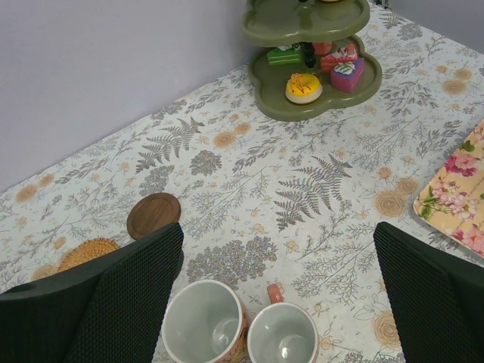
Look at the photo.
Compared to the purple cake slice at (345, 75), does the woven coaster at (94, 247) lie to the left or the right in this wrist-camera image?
left
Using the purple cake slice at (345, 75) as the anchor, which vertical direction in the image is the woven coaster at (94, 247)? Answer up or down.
down
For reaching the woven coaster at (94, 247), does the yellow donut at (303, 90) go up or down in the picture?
down
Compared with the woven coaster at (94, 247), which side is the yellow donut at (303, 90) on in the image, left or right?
right
